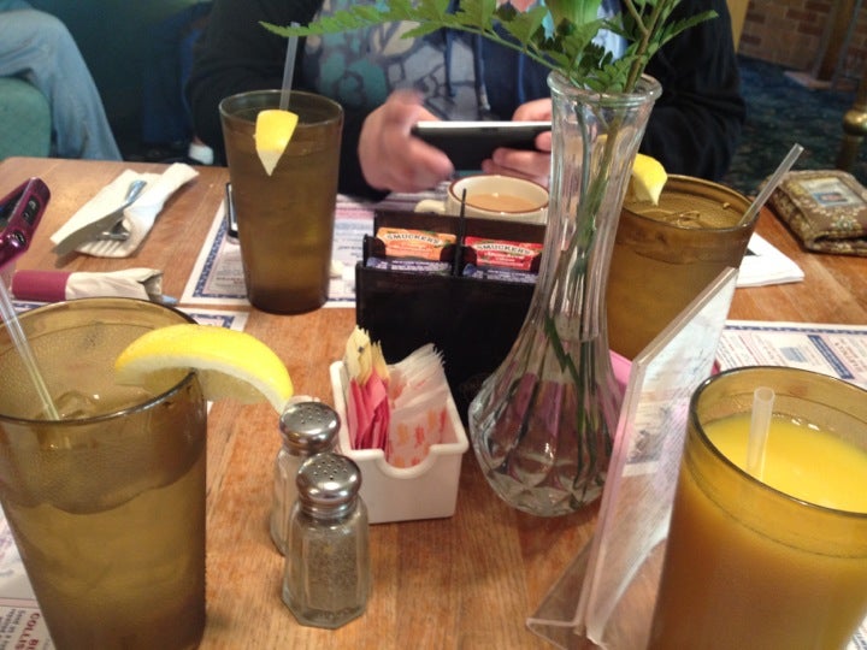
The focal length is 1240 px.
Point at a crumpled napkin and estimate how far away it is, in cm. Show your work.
Pixel: (88, 284)
Edge pixels: (12, 285), (161, 284)
Size in pixels = √((161 − 12)² + (285 − 284)²) = 149 px
Actual size ≈ 9.8 cm
Distance from the camera = focal length × actual size ÷ size in pixels = 1240 × 9.8 ÷ 149 = 81.6 cm
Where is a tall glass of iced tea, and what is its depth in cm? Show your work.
Pixel: (284, 199)
Edge pixels: (277, 90), (289, 312)
Size in pixels = √((289 − 277)² + (312 − 90)²) = 222 px
Actual size ≈ 14.5 cm
Distance from the camera = focal length × actual size ÷ size in pixels = 1240 × 14.5 ÷ 222 = 81.0 cm
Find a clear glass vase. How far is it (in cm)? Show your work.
Pixel: (564, 315)
Edge pixels: (531, 510), (603, 95)
Size in pixels = √((603 − 531)² + (510 − 95)²) = 421 px
Actual size ≈ 21.4 cm
Distance from the camera = focal length × actual size ÷ size in pixels = 1240 × 21.4 ÷ 421 = 63.0 cm
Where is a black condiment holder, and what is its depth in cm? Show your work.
Pixel: (444, 301)
Edge pixels: (365, 253), (512, 342)
Size in pixels = √((512 − 365)² + (342 − 253)²) = 172 px
Actual size ≈ 9.6 cm
Distance from the camera = focal length × actual size ÷ size in pixels = 1240 × 9.6 ÷ 172 = 69.2 cm
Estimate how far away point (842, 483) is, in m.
0.540
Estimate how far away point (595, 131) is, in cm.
56.9
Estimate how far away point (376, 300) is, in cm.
68.9
